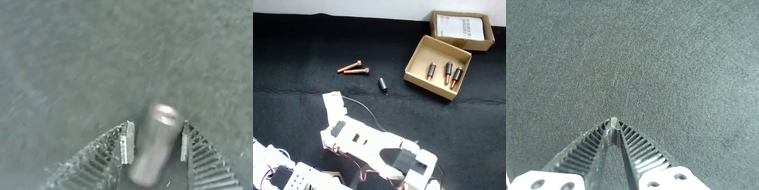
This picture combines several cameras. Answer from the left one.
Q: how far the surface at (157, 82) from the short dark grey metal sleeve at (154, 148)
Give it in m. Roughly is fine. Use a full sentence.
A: The vector from the surface at (157, 82) to the short dark grey metal sleeve at (154, 148) has a length of 0.03 m.
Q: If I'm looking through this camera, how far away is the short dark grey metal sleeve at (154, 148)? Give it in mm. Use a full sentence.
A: The distance between the lens and the short dark grey metal sleeve at (154, 148) is 127 mm.
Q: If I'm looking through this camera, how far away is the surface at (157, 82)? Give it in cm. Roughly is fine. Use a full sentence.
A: From where the picture was taken, the surface at (157, 82) is about 13 cm away.
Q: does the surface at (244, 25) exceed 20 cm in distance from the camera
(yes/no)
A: No.
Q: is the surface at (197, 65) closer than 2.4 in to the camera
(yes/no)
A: No.
